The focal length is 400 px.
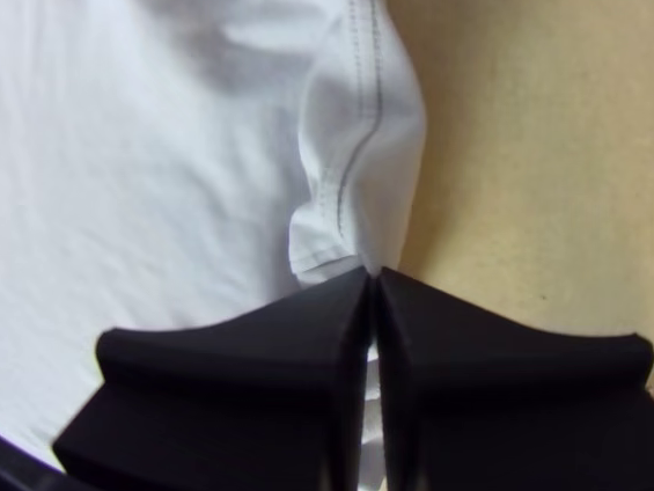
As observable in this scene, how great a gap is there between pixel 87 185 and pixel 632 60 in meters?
0.282

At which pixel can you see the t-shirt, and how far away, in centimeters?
(110, 140), 15.6 centimeters

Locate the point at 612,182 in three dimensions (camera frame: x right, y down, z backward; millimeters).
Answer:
(153, -28, -172)

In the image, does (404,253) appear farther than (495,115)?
Yes

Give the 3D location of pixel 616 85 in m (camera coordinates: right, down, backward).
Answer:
(0.146, -0.076, -0.150)

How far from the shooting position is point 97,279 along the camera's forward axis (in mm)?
184

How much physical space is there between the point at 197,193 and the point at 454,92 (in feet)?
0.391

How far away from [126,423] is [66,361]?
232mm

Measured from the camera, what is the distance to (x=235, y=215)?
0.172 meters

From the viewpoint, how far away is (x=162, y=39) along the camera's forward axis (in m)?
0.135

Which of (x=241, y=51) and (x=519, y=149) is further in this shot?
(x=519, y=149)

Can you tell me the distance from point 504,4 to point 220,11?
120 mm

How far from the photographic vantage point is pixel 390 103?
0.427 feet

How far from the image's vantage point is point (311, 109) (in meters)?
0.136

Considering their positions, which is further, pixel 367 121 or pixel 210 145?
pixel 210 145

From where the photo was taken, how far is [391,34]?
0.122m

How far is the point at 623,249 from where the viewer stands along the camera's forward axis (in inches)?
7.51

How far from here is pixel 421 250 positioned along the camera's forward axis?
18.2 cm
